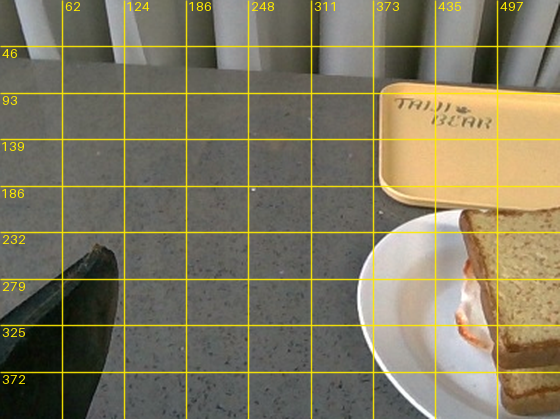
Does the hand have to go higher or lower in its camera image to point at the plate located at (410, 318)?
down
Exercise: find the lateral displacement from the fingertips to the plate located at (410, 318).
right: 7.0 cm
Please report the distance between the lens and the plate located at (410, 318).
38.7 cm
